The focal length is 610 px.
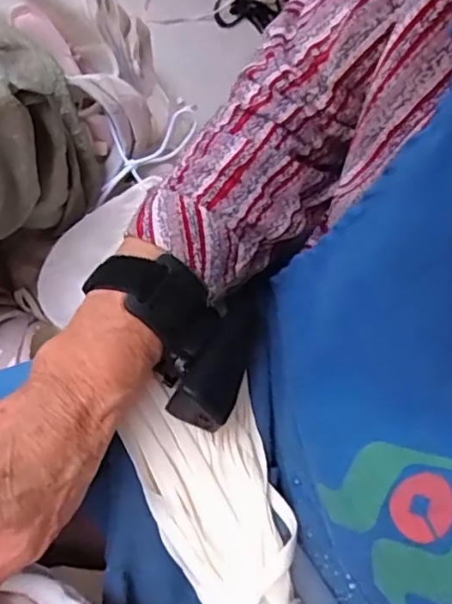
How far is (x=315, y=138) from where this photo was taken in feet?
1.05

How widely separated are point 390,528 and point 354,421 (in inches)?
1.83

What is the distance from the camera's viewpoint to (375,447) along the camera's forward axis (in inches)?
10.27

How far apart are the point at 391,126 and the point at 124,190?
448mm

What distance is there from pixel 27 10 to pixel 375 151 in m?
0.59

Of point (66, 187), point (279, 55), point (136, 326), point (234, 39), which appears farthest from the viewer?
point (234, 39)

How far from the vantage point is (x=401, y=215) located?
248 millimetres

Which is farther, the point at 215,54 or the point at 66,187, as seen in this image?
the point at 215,54

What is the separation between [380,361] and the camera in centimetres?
26.2

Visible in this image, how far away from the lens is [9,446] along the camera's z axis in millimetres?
247

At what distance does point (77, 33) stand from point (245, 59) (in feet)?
1.80

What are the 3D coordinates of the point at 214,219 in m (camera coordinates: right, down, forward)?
(-0.006, -0.041, 0.304)

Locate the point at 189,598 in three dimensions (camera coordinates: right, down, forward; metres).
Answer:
(-0.022, 0.174, 0.359)

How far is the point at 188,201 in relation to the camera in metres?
0.30

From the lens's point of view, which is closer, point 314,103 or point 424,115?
point 424,115

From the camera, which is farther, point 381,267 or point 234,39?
point 234,39

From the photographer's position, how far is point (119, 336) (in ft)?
0.91

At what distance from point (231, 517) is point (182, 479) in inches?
1.23

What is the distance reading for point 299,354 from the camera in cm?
30.3

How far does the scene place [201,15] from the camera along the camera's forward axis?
46.50 inches

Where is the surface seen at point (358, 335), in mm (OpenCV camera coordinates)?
(55, 14, 271)

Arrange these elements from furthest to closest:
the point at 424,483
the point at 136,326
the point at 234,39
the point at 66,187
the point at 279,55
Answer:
the point at 234,39 → the point at 66,187 → the point at 279,55 → the point at 136,326 → the point at 424,483

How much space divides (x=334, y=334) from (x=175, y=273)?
0.08 meters
